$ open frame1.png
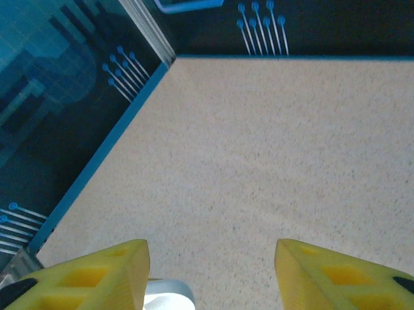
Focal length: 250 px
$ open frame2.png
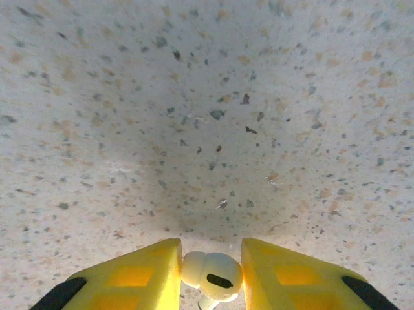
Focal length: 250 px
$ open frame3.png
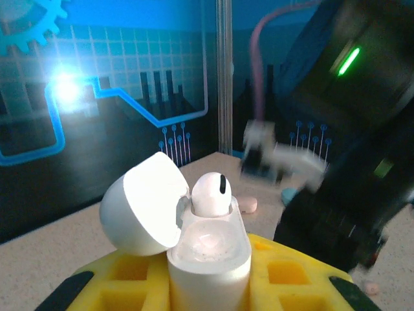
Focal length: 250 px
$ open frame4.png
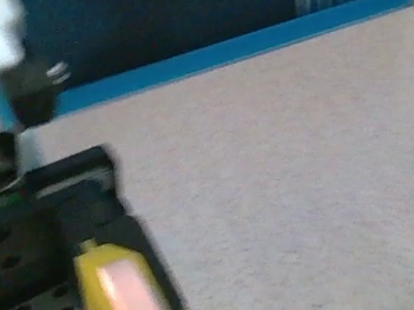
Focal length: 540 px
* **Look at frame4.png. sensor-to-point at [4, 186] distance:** 16.1 centimeters.
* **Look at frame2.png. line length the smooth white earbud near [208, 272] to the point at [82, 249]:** 5.9 centimeters.
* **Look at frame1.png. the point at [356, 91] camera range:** 48.9 centimeters.
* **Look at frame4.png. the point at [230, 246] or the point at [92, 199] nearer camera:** The point at [92, 199].
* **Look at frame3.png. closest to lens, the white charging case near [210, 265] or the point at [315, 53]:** The white charging case near [210, 265].
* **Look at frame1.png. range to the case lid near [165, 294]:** 13.0 centimeters.
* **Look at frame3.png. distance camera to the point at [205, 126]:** 88.7 centimeters.
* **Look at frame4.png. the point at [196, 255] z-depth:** 55.9 centimeters.
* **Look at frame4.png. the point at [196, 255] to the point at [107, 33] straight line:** 37.9 centimeters.
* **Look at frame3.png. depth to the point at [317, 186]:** 19.9 centimeters.
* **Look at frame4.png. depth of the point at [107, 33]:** 78.0 centimeters.
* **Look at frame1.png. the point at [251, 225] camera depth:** 44.1 centimeters.
